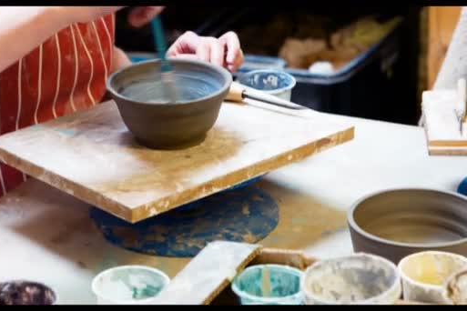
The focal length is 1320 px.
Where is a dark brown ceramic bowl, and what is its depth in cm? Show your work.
Location: (167, 115)
Endpoints: (117, 105), (224, 98)
Apparent span = √((224 − 117)² + (105 − 98)²) = 107 px
True span ≈ 12.3 cm
Distance from the camera = focal length × true span ÷ apparent span = 1320 × 12.3 ÷ 107 = 151.7 cm
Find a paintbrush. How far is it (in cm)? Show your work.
Location: (164, 61)
Endpoints: (155, 17), (173, 103)
Apparent span = √((173 − 155)² + (103 − 17)²) = 88 px
True span ≈ 10.6 cm
Distance from the camera = focal length × true span ÷ apparent span = 1320 × 10.6 ÷ 88 = 159.0 cm
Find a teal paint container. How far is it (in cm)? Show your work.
Location: (269, 285)
Endpoints: (231, 285), (299, 285)
Apparent span = 299 − 231 = 68 px
True span ≈ 6.9 cm
Distance from the camera = focal length × true span ÷ apparent span = 1320 × 6.9 ÷ 68 = 133.9 cm
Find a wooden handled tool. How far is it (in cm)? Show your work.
Location: (258, 96)
Endpoints: (228, 90), (308, 108)
Apparent span = √((308 − 228)² + (108 − 90)²) = 82 px
True span ≈ 10.2 cm
Distance from the camera = focal length × true span ÷ apparent span = 1320 × 10.2 ÷ 82 = 164.2 cm
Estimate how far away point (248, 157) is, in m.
1.513
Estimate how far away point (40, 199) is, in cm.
163.9
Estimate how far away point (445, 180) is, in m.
1.632
